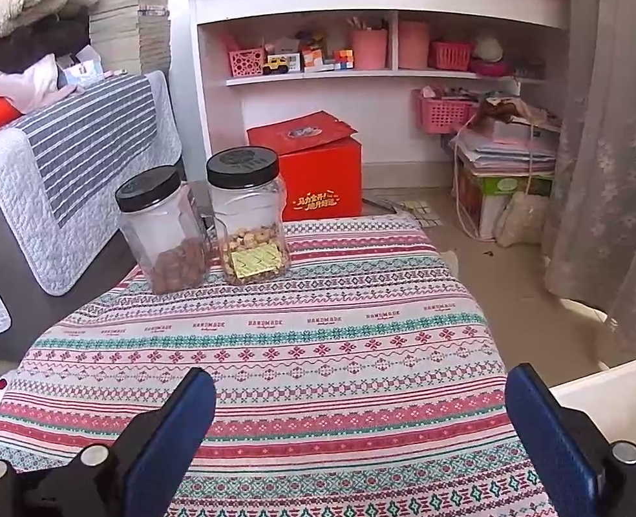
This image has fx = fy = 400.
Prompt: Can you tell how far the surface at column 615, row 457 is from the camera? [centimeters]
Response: roughly 5.7cm

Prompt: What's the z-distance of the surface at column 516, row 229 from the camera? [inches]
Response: roughly 39.3in

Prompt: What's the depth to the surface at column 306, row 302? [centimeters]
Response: roughly 50.7cm

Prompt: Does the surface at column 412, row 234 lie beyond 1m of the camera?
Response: no

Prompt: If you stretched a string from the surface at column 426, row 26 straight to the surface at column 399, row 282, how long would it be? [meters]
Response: roughly 0.869m

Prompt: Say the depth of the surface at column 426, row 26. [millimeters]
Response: roughly 988mm

